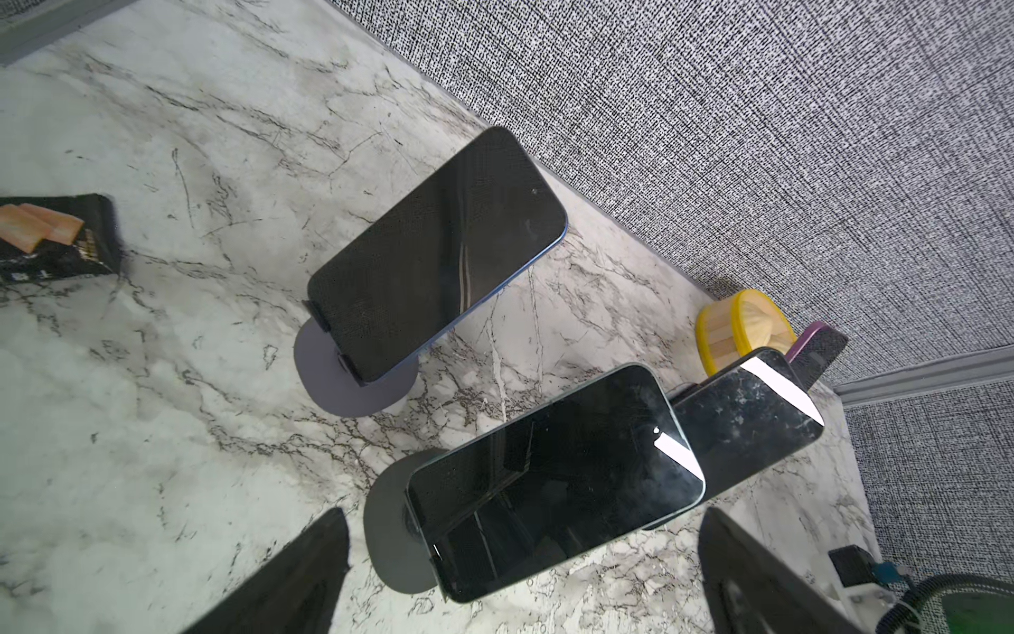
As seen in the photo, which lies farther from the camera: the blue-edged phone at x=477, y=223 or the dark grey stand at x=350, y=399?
The dark grey stand, it's more distant.
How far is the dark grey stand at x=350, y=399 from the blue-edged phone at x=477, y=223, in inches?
roughly 5.9 in
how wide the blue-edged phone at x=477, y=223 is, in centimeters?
The blue-edged phone at x=477, y=223: about 6.9 cm.
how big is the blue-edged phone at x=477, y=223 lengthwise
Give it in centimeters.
Probably 14.2 cm.
